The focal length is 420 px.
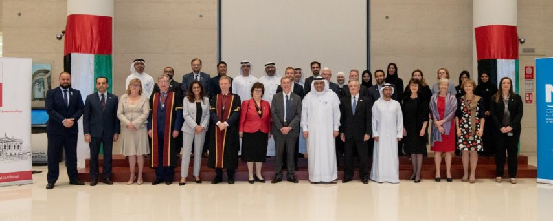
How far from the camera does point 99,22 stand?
7457 mm

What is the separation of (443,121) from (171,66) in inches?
210

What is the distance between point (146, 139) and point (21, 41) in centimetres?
472

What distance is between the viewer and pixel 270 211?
4.18 meters

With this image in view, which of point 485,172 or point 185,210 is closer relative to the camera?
point 185,210

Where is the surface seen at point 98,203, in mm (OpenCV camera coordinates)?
(-1908, 1002, 4595)

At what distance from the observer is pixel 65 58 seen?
7.44m

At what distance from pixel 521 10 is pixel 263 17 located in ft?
17.4

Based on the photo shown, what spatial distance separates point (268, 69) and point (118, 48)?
374 centimetres

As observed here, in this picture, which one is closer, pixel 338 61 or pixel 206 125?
pixel 206 125

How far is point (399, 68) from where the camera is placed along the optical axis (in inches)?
338

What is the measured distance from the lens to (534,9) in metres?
8.58

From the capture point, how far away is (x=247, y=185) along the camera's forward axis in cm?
561

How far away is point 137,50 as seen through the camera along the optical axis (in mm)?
8536

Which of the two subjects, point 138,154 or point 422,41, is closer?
point 138,154

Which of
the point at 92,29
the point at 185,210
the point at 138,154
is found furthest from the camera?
the point at 92,29

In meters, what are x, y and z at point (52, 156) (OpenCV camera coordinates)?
(-2.90, 0.60, 5.57)

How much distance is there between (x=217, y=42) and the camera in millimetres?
8350

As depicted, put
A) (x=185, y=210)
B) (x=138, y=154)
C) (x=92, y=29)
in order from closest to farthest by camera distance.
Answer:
1. (x=185, y=210)
2. (x=138, y=154)
3. (x=92, y=29)

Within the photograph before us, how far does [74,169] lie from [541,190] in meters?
6.04

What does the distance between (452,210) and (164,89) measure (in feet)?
12.5

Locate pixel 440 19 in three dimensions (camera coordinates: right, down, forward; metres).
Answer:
(3.36, -1.87, 8.61)

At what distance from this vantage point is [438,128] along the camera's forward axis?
5708 millimetres
